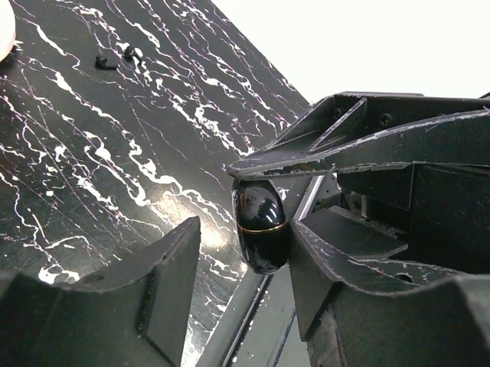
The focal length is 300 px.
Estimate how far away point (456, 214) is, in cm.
13.9
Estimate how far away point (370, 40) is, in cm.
61.0
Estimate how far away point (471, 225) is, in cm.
13.5
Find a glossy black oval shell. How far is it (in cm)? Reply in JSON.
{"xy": [262, 228], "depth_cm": 12.7}
